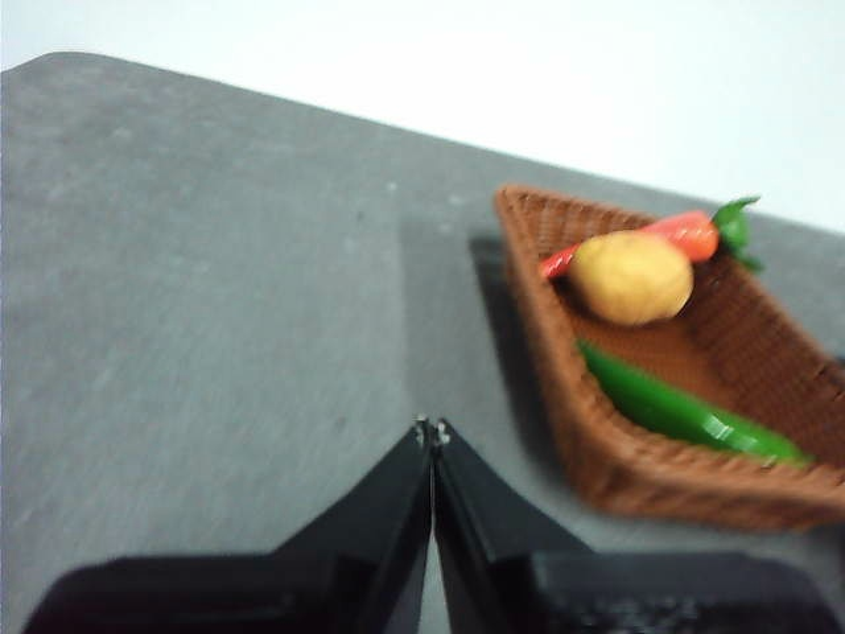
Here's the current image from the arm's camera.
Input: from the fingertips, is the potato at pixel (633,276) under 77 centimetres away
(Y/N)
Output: Y.
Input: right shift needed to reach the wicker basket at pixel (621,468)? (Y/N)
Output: Y.
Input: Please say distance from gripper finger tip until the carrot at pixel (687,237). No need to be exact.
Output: 40 centimetres.
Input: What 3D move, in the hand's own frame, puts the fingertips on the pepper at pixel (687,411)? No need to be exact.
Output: 14 centimetres to the right, 9 centimetres down and 17 centimetres forward.
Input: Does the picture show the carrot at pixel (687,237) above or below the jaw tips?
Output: Above.
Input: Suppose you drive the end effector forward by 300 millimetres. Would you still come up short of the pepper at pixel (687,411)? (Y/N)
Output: N.
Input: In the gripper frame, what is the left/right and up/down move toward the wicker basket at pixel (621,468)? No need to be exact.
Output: 8 centimetres to the right and 8 centimetres down.
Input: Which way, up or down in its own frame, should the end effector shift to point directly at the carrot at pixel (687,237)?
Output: Down.
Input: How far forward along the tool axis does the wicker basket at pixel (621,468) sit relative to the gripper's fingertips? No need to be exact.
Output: 10 centimetres.
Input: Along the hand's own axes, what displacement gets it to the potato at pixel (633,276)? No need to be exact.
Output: 14 centimetres to the right, 5 centimetres down and 28 centimetres forward.
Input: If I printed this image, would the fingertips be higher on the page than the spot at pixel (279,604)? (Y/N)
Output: Y.
